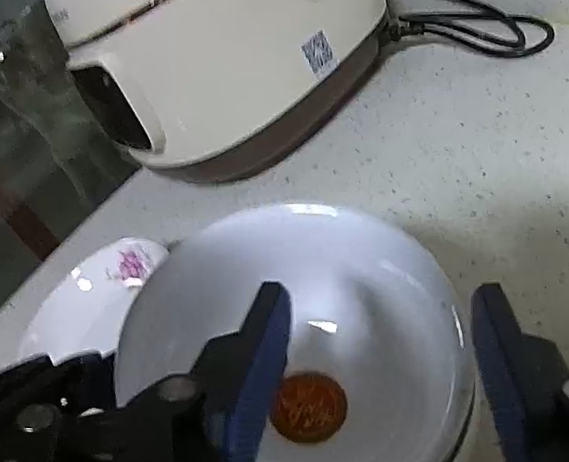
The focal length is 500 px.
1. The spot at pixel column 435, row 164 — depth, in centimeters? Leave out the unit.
29.3
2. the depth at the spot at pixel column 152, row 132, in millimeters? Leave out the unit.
335
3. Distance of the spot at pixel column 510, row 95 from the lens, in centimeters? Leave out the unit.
30.2
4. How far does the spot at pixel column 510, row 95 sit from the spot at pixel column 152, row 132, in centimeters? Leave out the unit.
24.6
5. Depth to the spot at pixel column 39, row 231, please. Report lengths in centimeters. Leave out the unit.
66.2
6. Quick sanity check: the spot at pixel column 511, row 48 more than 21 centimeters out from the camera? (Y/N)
Y
